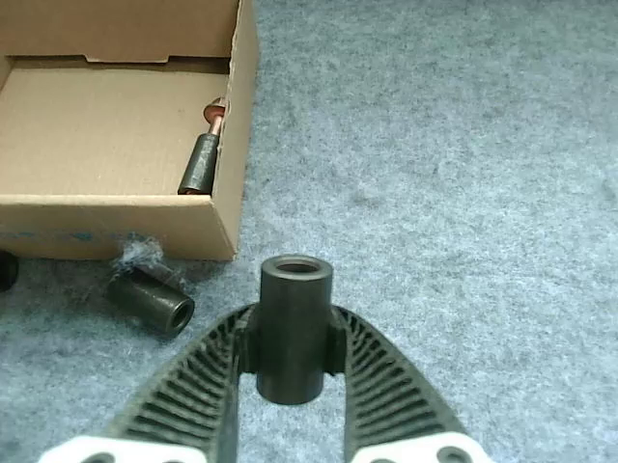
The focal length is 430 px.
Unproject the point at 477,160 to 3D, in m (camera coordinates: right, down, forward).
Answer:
(0.086, -0.039, 0.239)

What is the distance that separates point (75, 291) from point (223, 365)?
0.454 ft

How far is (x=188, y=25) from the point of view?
0.822ft

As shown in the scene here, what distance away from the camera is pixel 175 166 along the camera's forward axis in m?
0.23

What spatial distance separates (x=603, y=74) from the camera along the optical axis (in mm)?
271

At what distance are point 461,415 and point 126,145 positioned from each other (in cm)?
21.4

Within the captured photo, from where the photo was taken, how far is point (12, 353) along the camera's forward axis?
0.19m

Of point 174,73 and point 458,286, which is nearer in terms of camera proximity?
point 458,286

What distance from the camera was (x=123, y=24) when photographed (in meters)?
0.25

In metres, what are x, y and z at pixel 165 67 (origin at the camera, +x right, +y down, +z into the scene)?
(-0.095, -0.101, 0.268)

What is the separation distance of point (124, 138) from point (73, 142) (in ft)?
0.09

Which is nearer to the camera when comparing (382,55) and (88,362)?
(88,362)

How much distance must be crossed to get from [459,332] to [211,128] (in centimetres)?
15.8

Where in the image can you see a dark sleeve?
[293,318]

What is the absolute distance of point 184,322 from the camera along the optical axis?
7.57 inches

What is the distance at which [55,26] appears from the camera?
0.825ft

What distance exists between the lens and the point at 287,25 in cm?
29.1

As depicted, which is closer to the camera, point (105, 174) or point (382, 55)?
point (105, 174)
